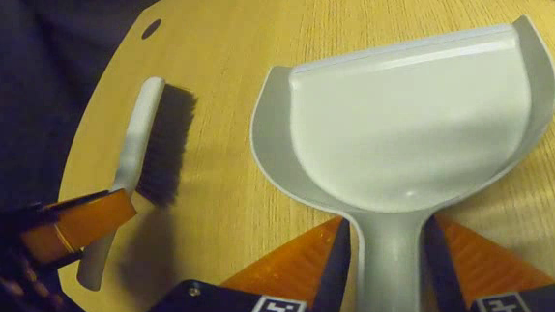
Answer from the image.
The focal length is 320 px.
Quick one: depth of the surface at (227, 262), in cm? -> About 21 centimetres from the camera.
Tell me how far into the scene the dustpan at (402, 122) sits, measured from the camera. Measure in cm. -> Somewhere near 17 centimetres.
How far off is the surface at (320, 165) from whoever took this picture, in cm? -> Depth: 19 centimetres.
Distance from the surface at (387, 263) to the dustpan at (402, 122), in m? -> About 0.09 metres.
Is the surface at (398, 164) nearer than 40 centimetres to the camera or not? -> Yep.
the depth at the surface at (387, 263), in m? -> 0.13 metres, roughly.
